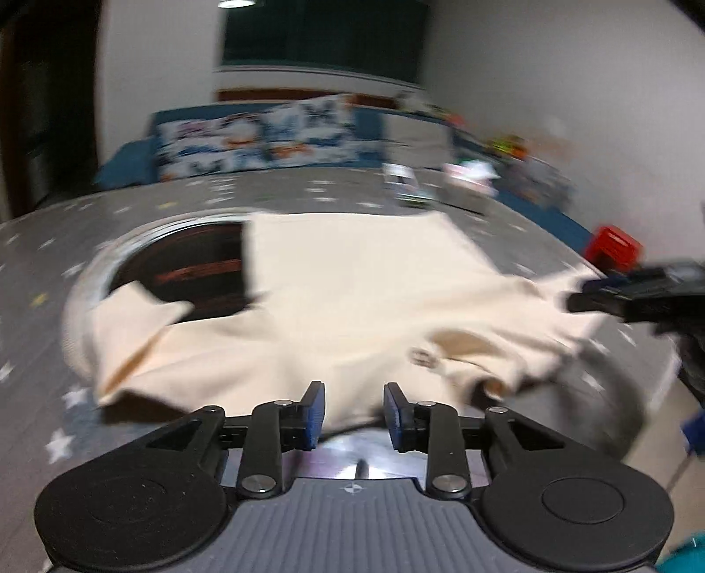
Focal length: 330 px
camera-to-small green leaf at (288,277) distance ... small green leaf not visible
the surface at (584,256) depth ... 1.5 meters
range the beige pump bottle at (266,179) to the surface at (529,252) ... no beige pump bottle visible
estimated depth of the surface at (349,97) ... 1.8 meters
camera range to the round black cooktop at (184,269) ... 0.3 meters
